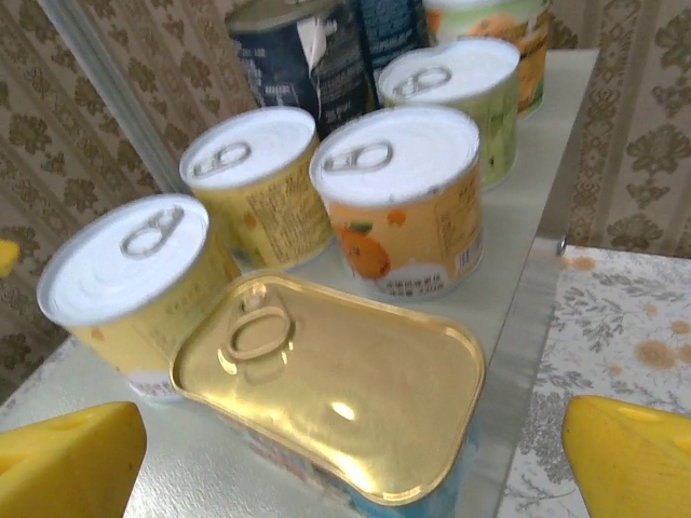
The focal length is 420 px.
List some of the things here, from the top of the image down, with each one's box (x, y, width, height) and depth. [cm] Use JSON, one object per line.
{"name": "yellow fruit can", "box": [423, 0, 128, 117], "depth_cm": 24.1}
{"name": "dark blue can", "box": [226, 0, 148, 138], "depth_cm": 22.2}
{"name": "dark blue can", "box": [354, 0, 76, 107], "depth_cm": 27.8}
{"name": "yellow fruit can", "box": [378, 38, 141, 150], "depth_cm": 21.5}
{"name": "yellow fruit can", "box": [179, 106, 154, 163], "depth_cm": 20.5}
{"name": "yellow fruit can", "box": [310, 106, 173, 193], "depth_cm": 16.6}
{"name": "yellow fruit can", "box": [37, 194, 203, 207], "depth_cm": 16.6}
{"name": "gold rectangular tin can", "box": [171, 273, 314, 245], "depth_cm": 11.8}

